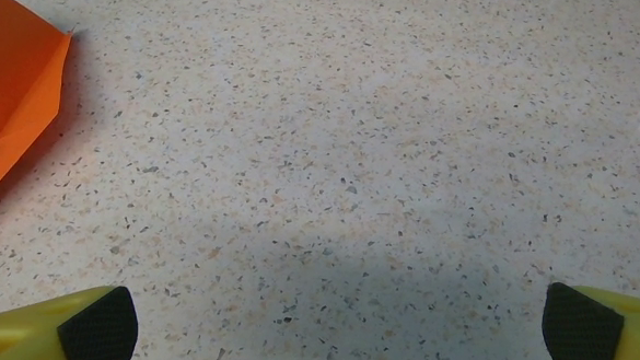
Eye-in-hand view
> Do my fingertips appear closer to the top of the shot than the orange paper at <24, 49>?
No.
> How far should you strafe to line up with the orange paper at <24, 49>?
Left: 0.180 m.
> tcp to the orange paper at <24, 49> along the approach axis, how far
About 0.175 m.
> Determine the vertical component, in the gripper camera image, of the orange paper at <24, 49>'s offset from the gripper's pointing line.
Up: 0.016 m.
